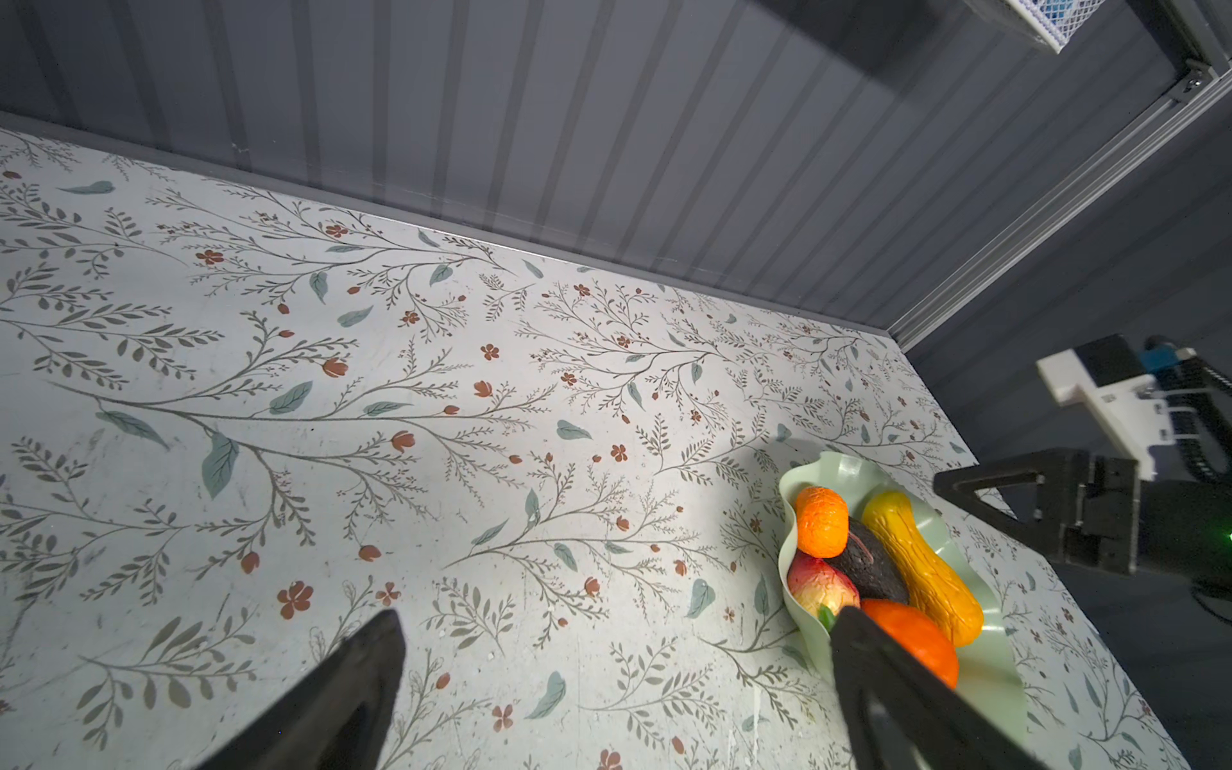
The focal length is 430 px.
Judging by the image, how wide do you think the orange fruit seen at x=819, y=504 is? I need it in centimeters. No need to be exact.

about 4 centimeters

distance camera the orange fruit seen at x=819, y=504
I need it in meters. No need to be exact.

about 0.34 meters

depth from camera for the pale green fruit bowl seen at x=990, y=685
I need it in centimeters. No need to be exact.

about 34 centimeters

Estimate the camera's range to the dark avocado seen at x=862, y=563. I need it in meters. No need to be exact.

about 0.36 meters

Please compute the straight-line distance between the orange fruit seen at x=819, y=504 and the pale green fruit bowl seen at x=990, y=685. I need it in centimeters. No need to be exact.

about 18 centimeters

